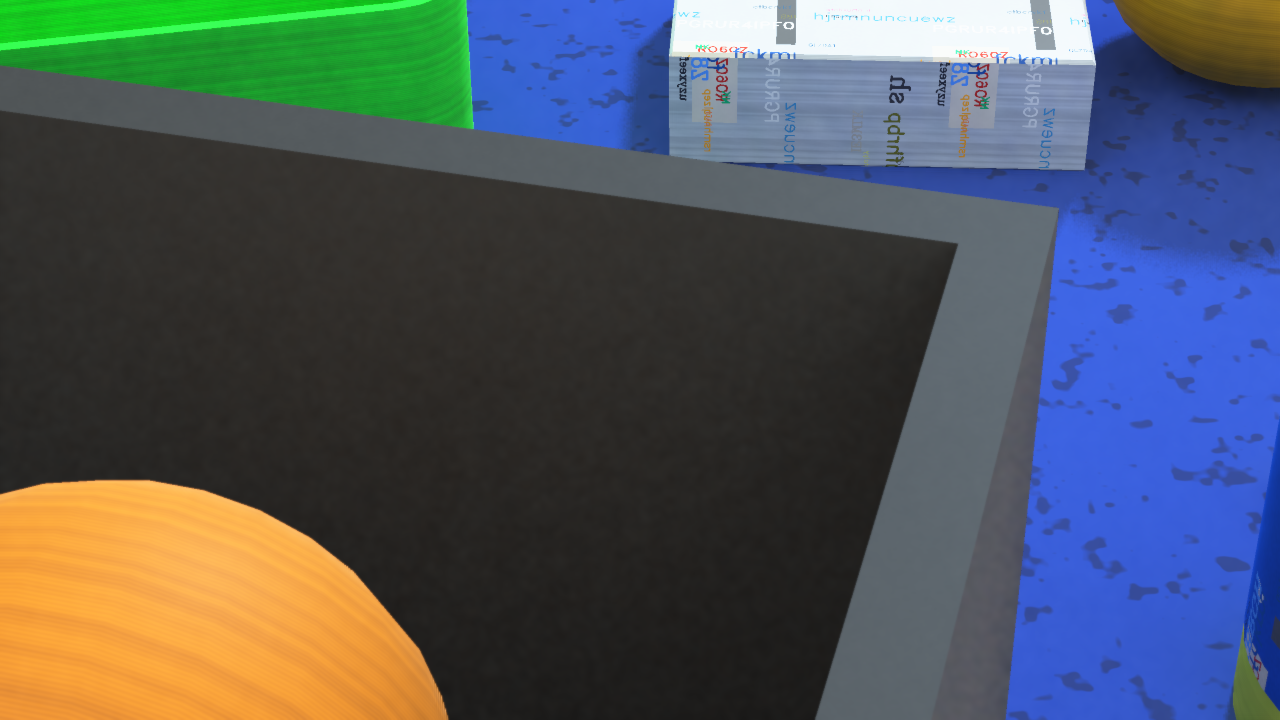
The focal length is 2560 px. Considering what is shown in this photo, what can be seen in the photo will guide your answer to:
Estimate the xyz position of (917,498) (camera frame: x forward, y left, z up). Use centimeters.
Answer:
(29.7, -3.2, -1.6)

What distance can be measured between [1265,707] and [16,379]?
208mm

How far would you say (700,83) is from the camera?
56.7cm

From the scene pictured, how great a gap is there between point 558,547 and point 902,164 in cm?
21.1

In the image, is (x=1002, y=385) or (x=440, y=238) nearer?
(x=1002, y=385)

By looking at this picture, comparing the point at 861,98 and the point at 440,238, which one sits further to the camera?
the point at 861,98

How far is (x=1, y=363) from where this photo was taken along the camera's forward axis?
399 millimetres

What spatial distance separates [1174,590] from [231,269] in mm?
187

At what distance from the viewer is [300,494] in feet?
1.308

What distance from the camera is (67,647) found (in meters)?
0.271

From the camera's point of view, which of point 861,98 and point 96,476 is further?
point 861,98

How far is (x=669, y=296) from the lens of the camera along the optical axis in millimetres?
357

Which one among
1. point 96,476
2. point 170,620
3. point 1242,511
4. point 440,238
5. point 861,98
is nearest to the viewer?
point 170,620

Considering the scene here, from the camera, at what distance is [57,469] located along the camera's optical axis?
410 mm

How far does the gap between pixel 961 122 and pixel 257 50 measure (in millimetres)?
160

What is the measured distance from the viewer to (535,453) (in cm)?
38.1

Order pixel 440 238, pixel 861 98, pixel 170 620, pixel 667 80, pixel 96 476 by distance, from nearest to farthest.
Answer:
1. pixel 170 620
2. pixel 440 238
3. pixel 96 476
4. pixel 861 98
5. pixel 667 80

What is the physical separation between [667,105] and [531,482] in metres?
0.230

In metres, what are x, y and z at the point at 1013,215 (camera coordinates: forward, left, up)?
(0.345, -0.050, 0.019)

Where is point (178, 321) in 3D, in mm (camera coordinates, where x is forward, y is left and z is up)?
(384, 69, 6)

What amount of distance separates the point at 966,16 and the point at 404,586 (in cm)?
23.2

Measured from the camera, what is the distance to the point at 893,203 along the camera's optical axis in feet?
1.140

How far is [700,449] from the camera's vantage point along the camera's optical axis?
1.221 ft
